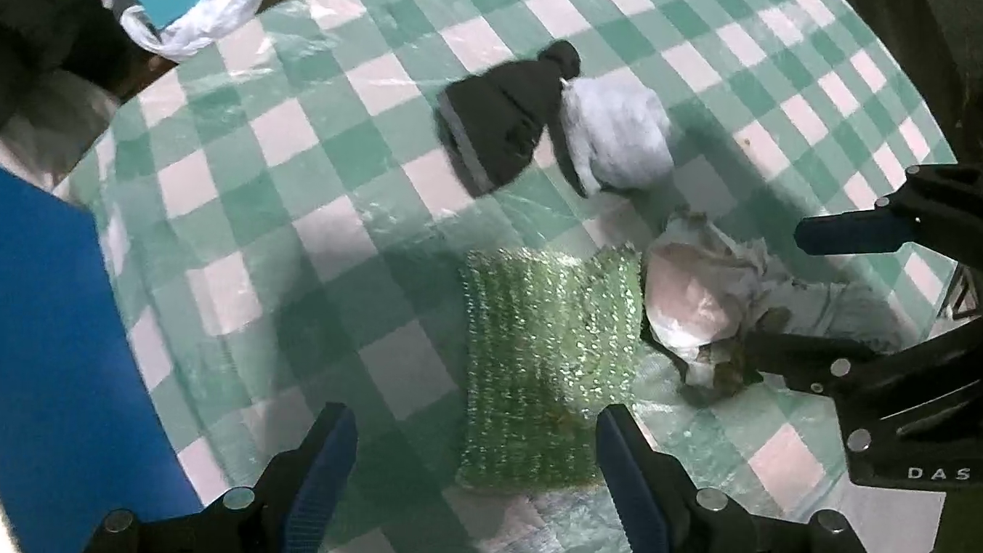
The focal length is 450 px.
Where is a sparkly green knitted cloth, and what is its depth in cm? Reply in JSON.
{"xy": [549, 362], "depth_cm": 17.9}
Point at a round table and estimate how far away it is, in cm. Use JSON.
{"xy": [346, 109], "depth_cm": 21.3}
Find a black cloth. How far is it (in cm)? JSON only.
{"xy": [506, 115], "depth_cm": 17.6}
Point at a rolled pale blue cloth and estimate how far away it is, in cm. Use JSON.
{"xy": [617, 135], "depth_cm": 17.6}
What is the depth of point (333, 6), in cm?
21.6
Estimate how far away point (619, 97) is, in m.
0.175
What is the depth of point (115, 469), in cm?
13.7
